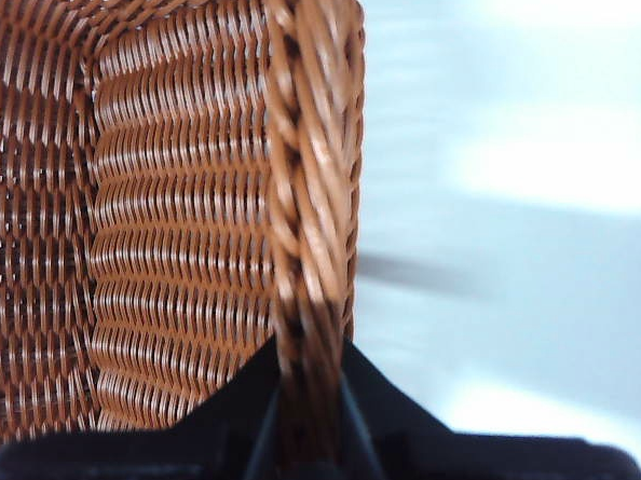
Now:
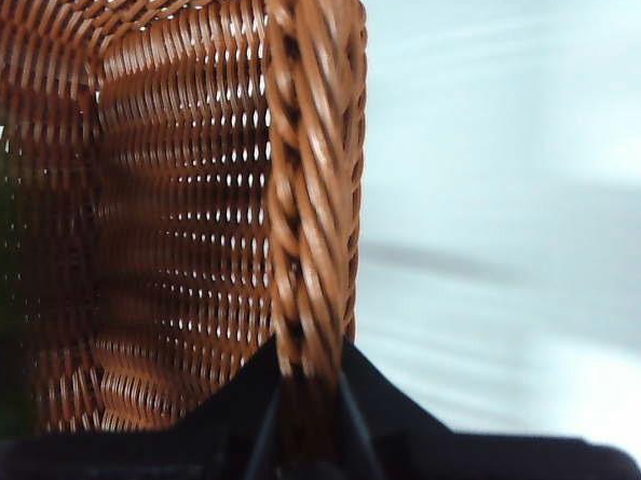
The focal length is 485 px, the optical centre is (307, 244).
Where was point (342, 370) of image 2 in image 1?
on the gripper
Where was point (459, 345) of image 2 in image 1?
hidden
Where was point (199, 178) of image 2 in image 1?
moved
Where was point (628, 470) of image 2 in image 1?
on the gripper
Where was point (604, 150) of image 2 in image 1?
[447, 114]
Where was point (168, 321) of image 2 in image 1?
moved
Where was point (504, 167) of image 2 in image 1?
hidden
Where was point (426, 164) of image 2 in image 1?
hidden
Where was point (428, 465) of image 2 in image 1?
on the gripper
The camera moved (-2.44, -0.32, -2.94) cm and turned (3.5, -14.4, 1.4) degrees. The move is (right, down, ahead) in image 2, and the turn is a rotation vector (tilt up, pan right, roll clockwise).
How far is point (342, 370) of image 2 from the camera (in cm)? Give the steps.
In image 1: it moves with the camera, so can't triangulate
Depth: about 10.4 cm
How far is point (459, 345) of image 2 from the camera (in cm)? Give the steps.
In image 1: hidden, so can't triangulate
Depth: about 24.7 cm
